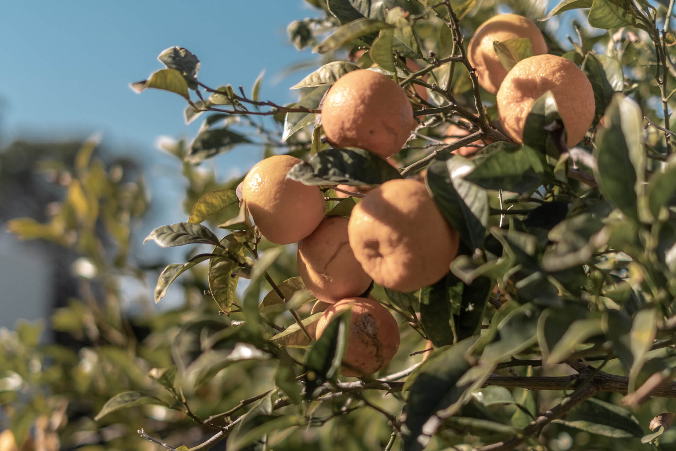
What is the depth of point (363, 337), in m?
0.524
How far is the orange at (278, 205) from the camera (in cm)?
53.3
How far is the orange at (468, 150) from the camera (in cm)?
79.8
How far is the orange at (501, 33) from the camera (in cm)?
69.4
